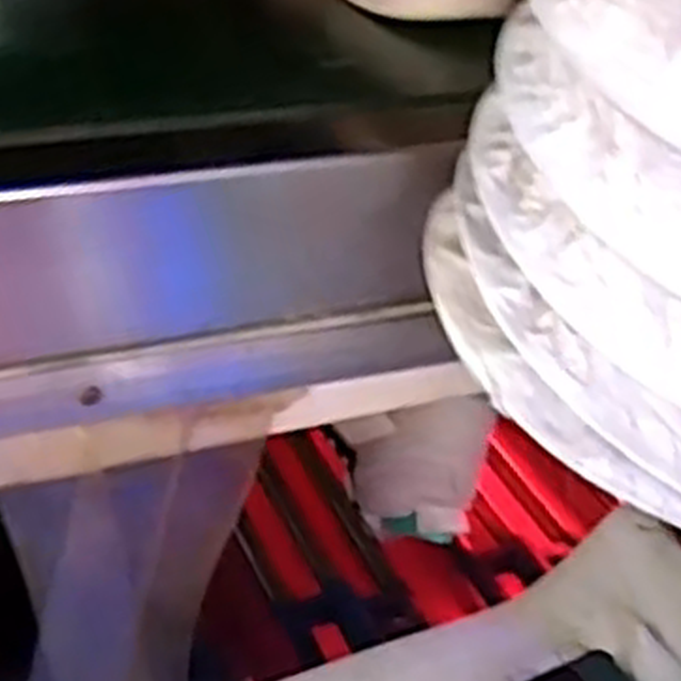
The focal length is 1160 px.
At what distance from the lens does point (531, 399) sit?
1.451ft

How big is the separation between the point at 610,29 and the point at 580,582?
0.461 metres

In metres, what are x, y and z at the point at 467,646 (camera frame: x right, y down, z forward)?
(0.079, 0.190, 0.704)

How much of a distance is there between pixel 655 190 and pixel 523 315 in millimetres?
78

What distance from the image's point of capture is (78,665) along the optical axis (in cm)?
58.6

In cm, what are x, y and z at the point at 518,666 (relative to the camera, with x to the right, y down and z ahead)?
(10.7, 19.7, 68.1)

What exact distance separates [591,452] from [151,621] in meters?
0.274

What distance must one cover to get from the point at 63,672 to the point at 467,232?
31.8 centimetres

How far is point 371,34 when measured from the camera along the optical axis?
26.35 inches

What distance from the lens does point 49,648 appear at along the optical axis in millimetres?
583

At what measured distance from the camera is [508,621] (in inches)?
28.44

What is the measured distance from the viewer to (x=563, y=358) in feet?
1.383

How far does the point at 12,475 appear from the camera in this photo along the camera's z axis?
0.517m

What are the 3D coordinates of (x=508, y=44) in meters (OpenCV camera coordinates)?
(0.062, -0.108, 0.432)

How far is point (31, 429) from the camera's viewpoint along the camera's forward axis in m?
0.510

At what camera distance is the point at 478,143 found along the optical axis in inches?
17.52

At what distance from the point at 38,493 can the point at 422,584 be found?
21.04 inches

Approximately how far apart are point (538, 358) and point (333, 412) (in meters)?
0.162
